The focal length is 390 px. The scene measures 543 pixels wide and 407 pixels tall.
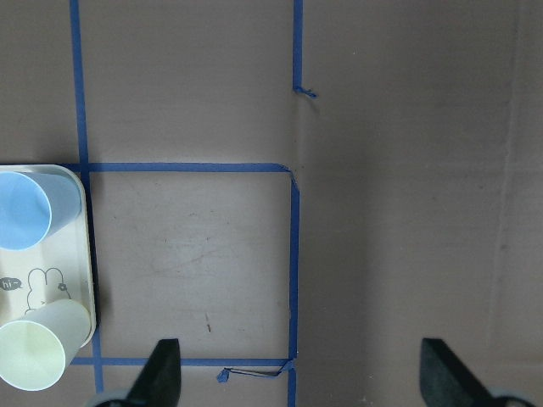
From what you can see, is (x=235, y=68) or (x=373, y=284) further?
(x=373, y=284)

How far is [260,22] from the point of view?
421 mm

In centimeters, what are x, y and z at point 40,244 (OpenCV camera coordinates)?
(-27.4, 4.6, 46.1)

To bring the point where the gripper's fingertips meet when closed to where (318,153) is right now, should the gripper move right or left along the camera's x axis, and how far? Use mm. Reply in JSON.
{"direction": "right", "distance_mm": 38}

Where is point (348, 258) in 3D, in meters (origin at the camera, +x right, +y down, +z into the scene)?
(0.088, 0.062, 0.462)

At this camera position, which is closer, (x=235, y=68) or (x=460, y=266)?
(x=235, y=68)

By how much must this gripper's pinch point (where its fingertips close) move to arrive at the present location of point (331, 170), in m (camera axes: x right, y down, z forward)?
(0.053, -0.097, 0.285)

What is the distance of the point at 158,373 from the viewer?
0.391 feet

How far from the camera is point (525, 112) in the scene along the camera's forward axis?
436 millimetres

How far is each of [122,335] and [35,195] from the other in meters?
0.19

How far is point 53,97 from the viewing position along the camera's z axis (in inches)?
17.08

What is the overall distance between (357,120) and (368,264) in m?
0.17

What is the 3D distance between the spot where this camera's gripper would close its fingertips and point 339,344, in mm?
344

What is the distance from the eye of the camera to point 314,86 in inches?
16.98

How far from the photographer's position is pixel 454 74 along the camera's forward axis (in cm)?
42.9

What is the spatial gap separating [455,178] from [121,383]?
0.47 meters

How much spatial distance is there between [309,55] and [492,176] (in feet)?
0.81

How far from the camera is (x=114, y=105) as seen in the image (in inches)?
17.13

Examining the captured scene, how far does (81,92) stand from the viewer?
0.43 metres

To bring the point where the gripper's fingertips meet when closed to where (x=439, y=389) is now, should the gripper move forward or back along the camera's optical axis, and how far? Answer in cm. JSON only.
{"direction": "back", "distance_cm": 3.2}

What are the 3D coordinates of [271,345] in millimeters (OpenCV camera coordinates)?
(-3, 171, 479)

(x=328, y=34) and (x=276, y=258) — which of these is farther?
(x=276, y=258)

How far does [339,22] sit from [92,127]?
29.4cm

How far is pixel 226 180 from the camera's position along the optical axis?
0.45 metres

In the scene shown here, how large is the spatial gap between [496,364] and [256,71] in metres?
0.45
